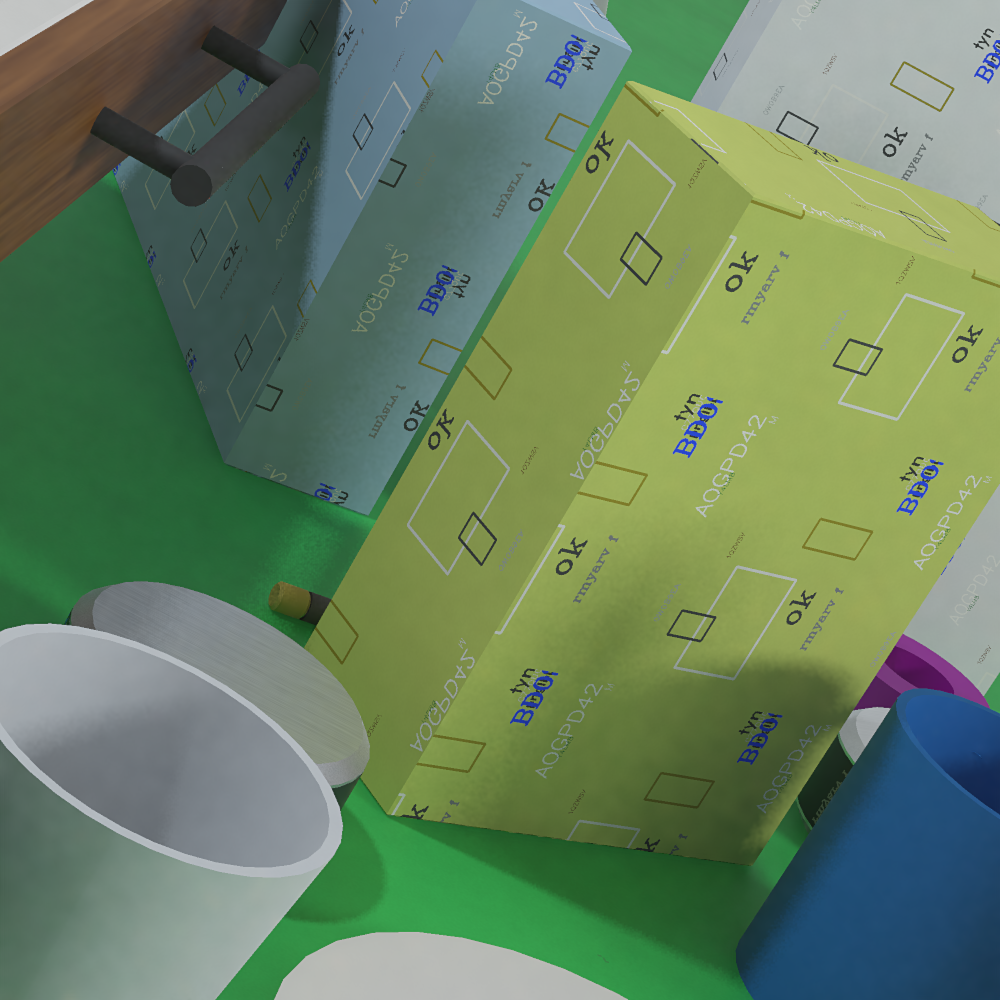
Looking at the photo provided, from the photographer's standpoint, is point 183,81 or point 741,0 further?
point 741,0

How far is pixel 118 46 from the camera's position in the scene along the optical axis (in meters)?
0.762

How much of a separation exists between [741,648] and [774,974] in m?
0.092

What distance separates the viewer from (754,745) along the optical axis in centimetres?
90.6

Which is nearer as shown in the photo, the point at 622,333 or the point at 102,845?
the point at 102,845

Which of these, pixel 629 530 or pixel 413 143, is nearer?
pixel 629 530

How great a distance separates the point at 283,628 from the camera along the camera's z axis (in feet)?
3.010

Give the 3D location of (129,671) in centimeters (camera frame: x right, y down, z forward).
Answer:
(-7.8, 3.6, 65.1)

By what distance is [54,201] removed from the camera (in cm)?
80.0

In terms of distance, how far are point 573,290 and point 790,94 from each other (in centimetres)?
28.8

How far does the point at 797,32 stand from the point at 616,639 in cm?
31.3

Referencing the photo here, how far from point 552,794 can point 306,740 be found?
0.118m

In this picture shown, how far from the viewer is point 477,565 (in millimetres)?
834

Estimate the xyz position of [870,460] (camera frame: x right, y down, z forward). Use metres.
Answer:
(0.103, -0.011, 0.859)

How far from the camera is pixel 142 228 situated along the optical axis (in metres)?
1.151

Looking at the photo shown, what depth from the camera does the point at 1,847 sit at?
59.0cm

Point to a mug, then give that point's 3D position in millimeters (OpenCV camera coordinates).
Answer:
(894, 870), at (106, 100, 833)

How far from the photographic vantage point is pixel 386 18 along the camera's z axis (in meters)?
1.007
